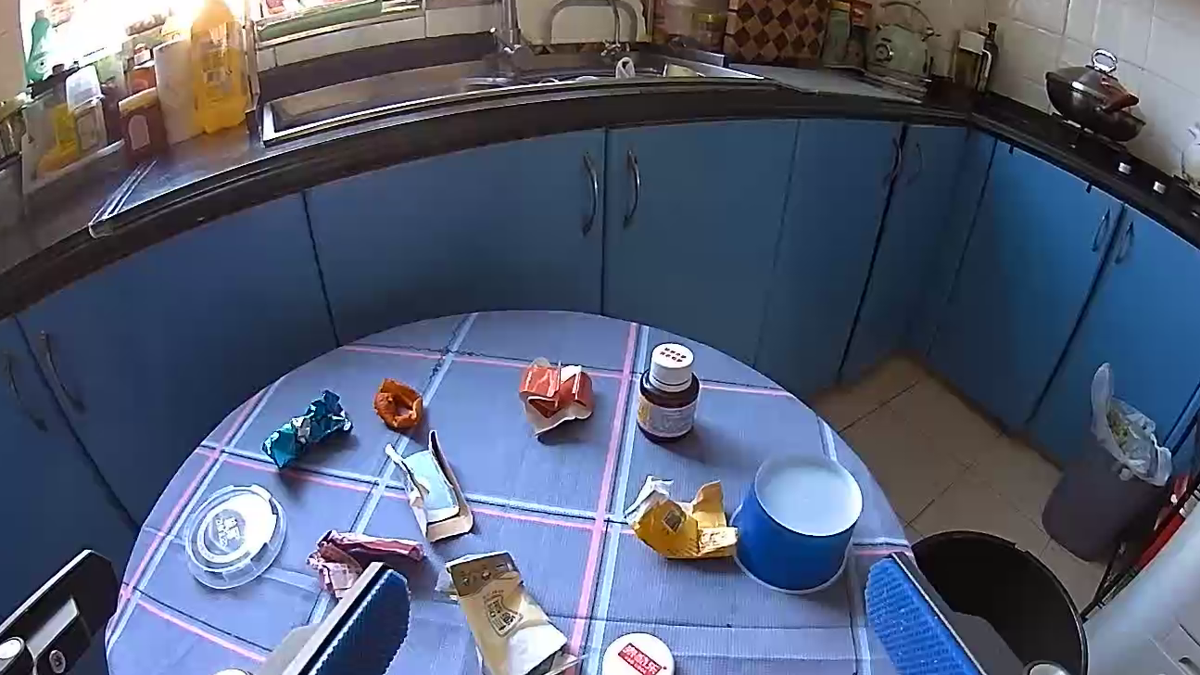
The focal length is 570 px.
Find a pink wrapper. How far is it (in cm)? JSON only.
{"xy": [357, 553], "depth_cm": 32.7}
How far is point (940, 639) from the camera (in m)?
0.080
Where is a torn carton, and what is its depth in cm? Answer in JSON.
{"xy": [433, 485], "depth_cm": 38.4}
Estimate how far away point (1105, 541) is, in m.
0.974
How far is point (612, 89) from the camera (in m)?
0.662
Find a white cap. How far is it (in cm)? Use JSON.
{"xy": [637, 667], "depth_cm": 28.5}
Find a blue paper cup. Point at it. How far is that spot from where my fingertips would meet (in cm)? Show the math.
Where the fingertips would meet: pixel (640, 557), depth ≈ 12.9 cm
Blue paper cup: pixel (799, 536), depth ≈ 31.2 cm
Forward = object depth − fingertip depth = 31.2 − 12.9 = 18.3 cm
Right of the fingertips ≈ 9.3 cm
Down from the fingertips ≈ 4.2 cm
Total distance = √(forward² + right² + down²) = √(18.3² + 9.3² + 4.2²) = 21.0 cm
